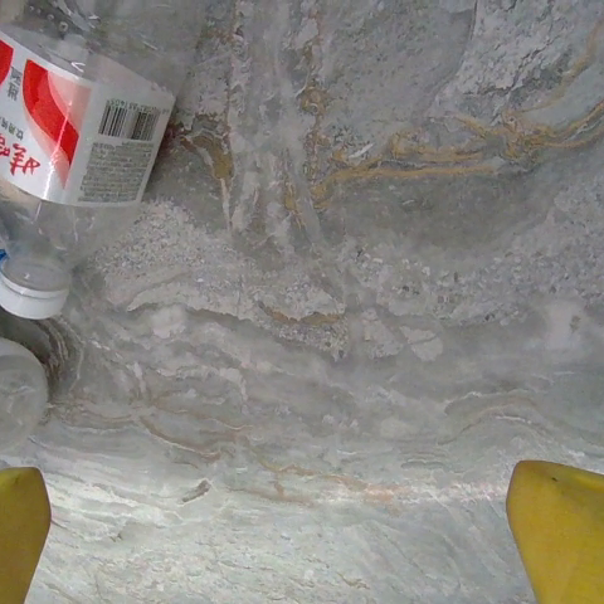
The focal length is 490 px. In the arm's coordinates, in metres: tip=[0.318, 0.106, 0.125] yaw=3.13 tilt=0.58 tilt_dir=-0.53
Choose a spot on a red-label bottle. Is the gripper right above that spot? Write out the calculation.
Red-label bottle: at (71, 120)
Spot straight below the gripper: (419, 352)
Offset right in the picture: about -0.111 m
Offset up in the picture: about 0.088 m
Picture right, in the arm's axes = (cos(yaw), sin(yaw)) = (cos(3.13), sin(3.13)) = (-1.000, 0.012)
Picture up, in the arm's axes = (-sin(yaw), cos(yaw)) = (-0.012, -1.000)
Move = offset right * picture right + offset up * picture up = -0.111 * (-1.000, 0.012) + 0.088 * (-0.012, -1.000) = (0.110, -0.089) m
Goal = tip + move = (0.318, 0.106) + (0.110, -0.089) = (0.428, 0.017) m
Distance to move = sqrt(0.110^2 + (-0.089)^2) = 0.141 m
Lined up (within 0.02 m)? 0.141 >= 0.02, so no
